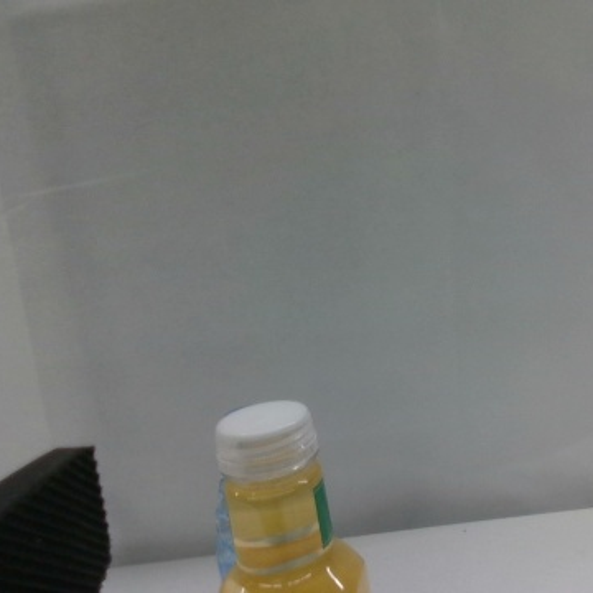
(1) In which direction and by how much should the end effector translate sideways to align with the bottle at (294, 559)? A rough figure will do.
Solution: left: 4 cm
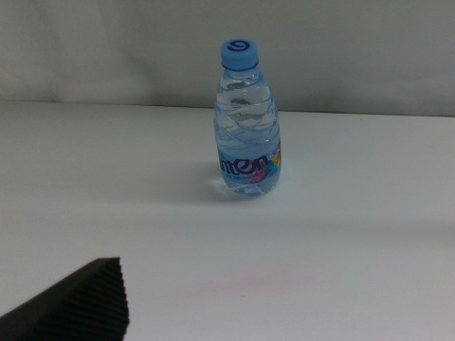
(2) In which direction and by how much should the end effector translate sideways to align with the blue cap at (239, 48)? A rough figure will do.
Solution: left: 5 cm
